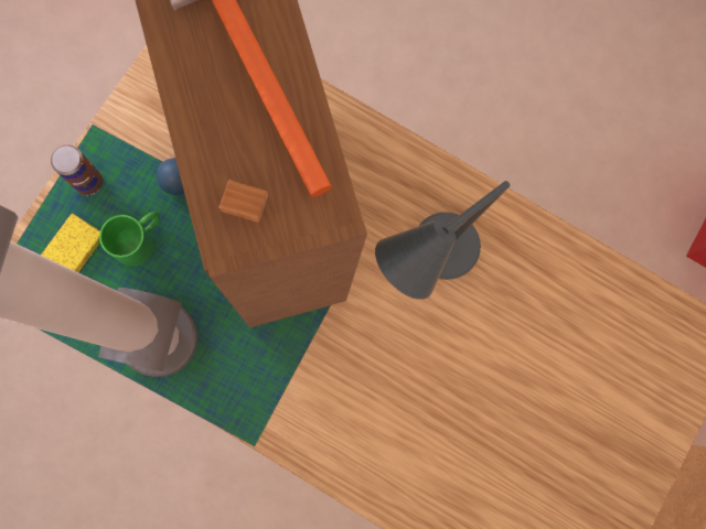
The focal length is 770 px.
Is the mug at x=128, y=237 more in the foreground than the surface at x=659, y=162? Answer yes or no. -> Yes
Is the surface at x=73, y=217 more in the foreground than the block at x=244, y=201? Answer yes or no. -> No
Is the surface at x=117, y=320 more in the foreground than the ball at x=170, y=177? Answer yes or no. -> Yes
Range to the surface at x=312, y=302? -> 1.29 meters
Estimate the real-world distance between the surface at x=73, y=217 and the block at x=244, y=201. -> 0.66 meters
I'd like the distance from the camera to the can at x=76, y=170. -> 1.28 meters
